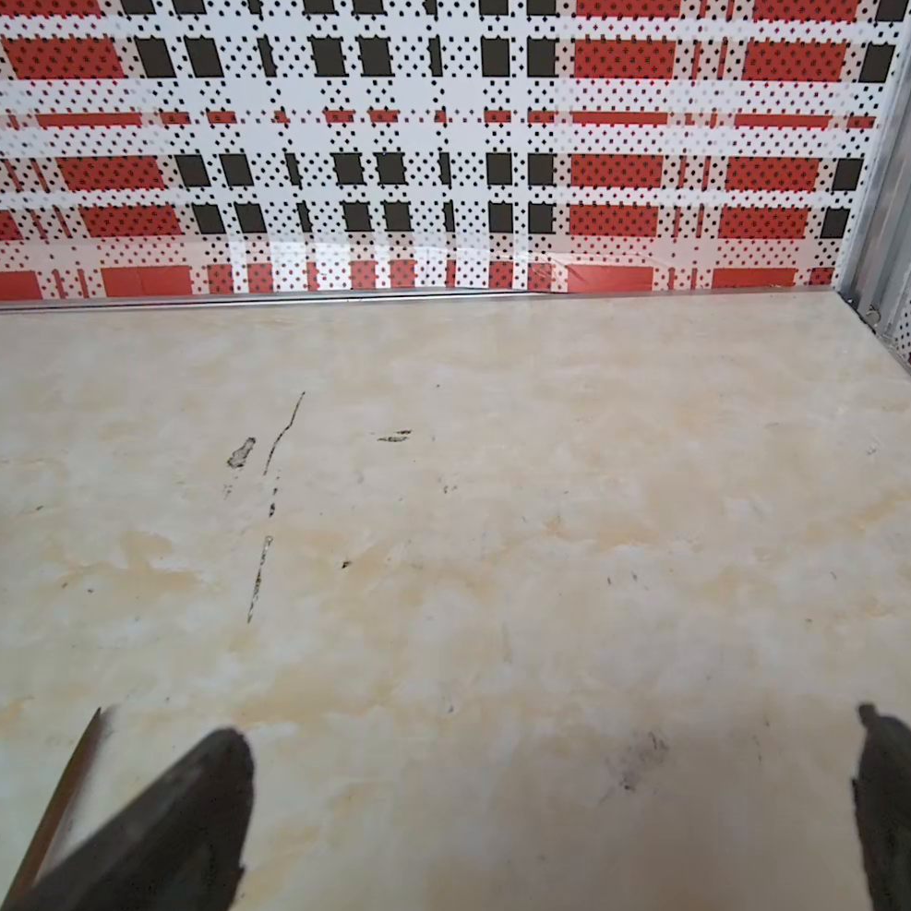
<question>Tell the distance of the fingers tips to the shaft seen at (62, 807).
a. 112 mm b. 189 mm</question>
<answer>b</answer>
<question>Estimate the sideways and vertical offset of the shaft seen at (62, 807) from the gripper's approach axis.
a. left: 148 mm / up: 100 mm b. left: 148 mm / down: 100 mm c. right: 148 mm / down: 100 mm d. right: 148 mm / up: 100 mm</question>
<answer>b</answer>
